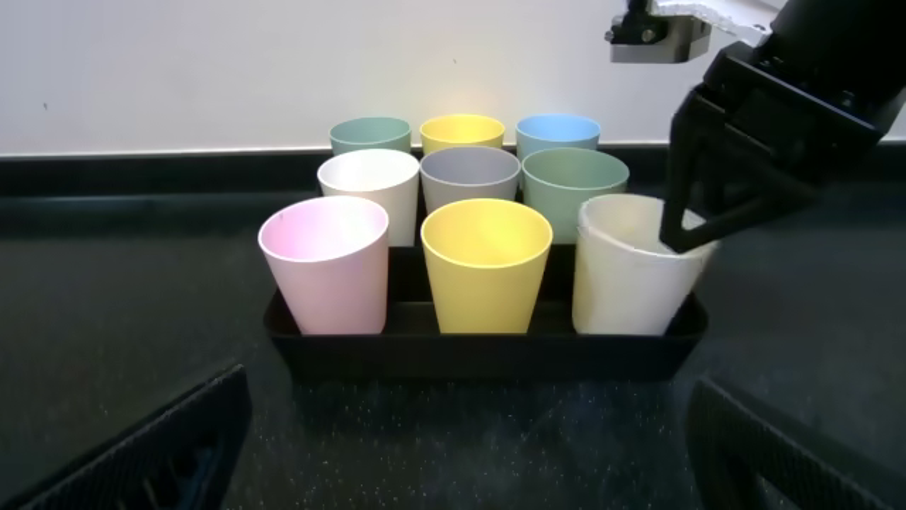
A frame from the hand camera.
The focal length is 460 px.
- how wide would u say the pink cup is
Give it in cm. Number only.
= 6.7
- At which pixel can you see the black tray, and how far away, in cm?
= column 482, row 352, 26.5 centimeters
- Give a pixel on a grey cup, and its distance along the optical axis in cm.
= column 470, row 173, 37.1 centimeters
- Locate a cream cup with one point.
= column 633, row 269
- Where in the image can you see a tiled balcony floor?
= Not found
